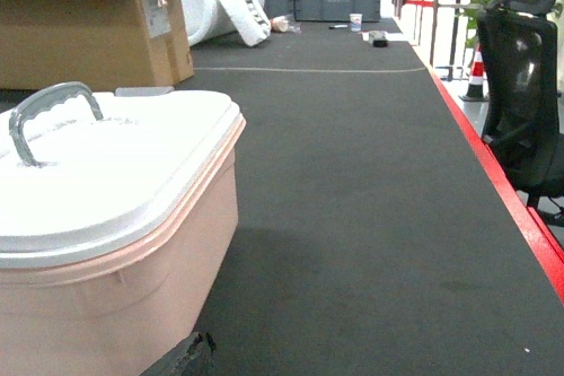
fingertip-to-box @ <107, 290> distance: 23.5 centimeters
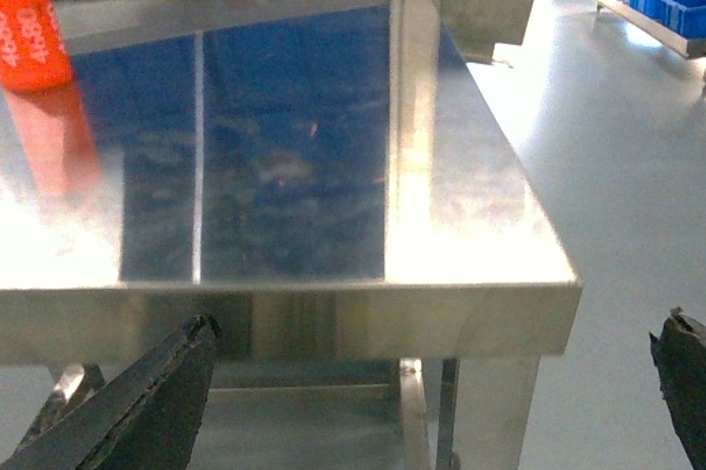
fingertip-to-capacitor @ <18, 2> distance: 38.2 centimeters
